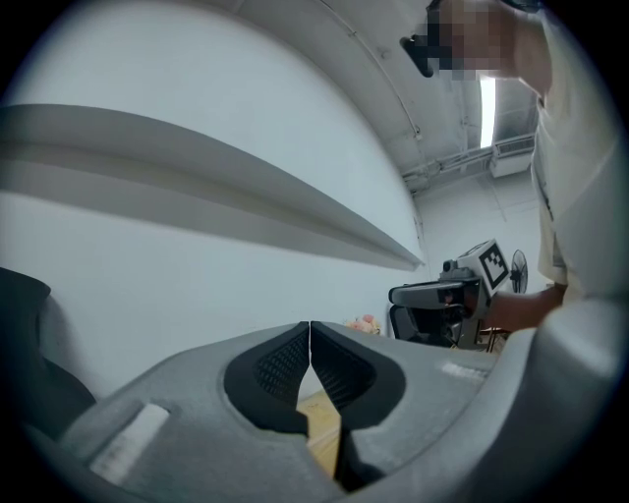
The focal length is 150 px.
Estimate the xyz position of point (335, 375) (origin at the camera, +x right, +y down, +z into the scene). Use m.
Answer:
(0.013, 0.074, 0.069)

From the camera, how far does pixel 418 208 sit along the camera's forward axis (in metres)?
3.018

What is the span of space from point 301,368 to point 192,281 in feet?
1.172

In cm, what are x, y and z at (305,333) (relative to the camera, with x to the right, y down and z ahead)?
(-0.6, 5.9, 9.4)

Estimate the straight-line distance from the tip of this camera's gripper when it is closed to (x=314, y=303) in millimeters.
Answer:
484

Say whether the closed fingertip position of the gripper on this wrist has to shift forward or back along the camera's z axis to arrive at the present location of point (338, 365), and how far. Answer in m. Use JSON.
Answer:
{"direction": "back", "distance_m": 0.042}

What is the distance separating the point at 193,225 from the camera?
31.7 cm

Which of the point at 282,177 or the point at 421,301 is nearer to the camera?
the point at 421,301

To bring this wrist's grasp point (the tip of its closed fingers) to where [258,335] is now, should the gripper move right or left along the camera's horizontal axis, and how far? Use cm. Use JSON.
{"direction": "left", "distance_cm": 4.0}

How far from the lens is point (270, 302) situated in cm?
43.9

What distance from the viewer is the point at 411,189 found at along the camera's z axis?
2885 millimetres

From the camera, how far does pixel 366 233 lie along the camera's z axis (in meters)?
0.835

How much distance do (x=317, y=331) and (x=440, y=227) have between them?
12.437ft

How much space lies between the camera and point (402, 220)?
53.85 inches

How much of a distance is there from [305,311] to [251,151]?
1.735 ft

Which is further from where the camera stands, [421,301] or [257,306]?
[257,306]

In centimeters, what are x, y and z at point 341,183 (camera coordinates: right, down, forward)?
(11.2, -26.0, 55.4)

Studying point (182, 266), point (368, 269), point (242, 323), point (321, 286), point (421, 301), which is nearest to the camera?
point (421, 301)

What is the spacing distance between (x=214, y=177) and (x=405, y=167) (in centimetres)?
309.2

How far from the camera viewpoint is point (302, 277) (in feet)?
1.793

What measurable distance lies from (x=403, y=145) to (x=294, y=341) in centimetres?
283.5

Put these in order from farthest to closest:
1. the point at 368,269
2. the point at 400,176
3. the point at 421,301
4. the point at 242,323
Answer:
the point at 400,176 > the point at 368,269 > the point at 242,323 > the point at 421,301

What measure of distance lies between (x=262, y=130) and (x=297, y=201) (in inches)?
9.91

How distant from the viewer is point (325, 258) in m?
0.661

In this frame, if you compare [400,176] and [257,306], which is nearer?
[257,306]

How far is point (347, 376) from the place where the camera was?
61mm

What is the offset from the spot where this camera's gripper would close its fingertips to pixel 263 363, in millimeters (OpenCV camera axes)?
(-31, 1, -53)
